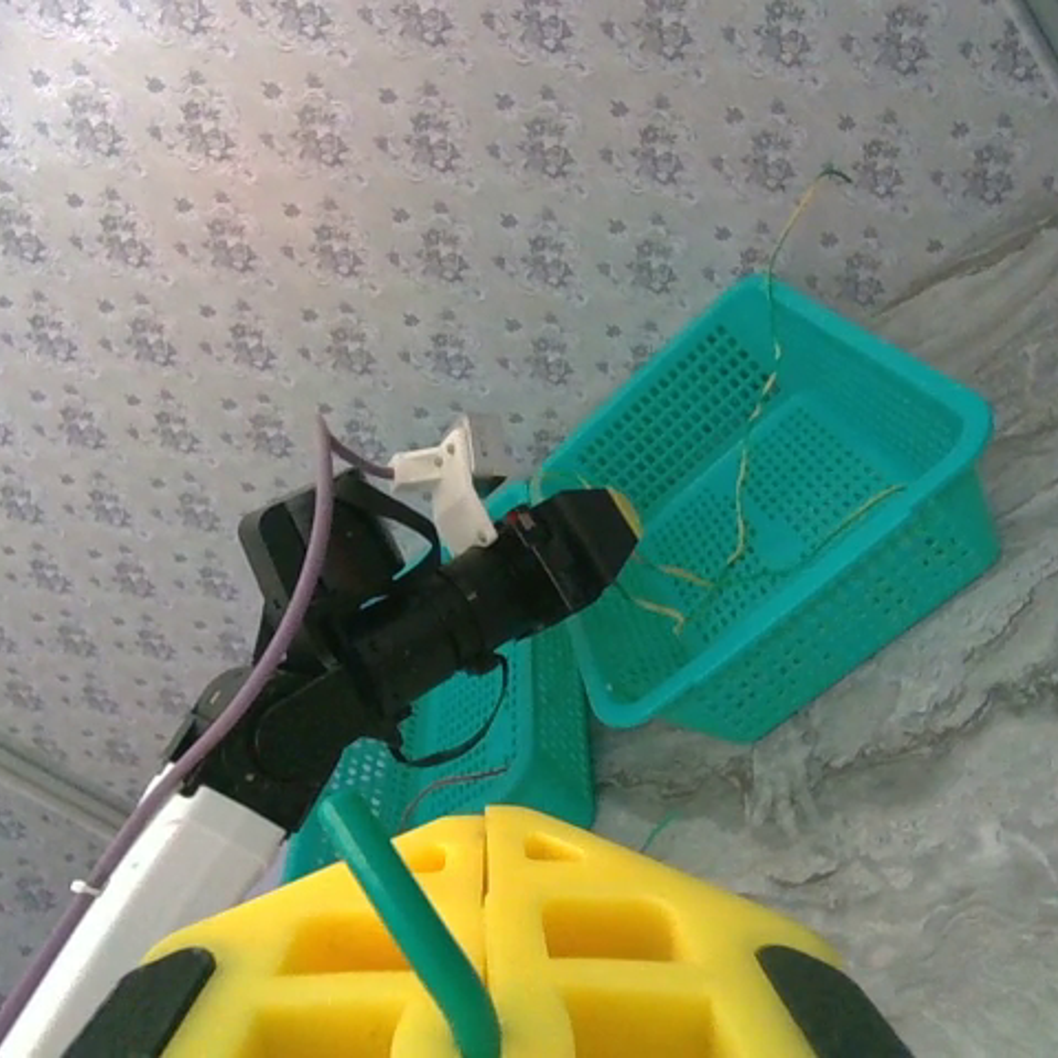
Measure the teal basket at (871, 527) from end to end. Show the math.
True span ≈ 25.9 cm
Opposite edges: (573, 643), (933, 373)
Span in the image = sqrt((933 - 573)^2 + (643 - 373)^2) = 450 px
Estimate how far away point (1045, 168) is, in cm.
66.2
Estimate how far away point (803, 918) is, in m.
0.442
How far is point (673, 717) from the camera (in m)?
0.494
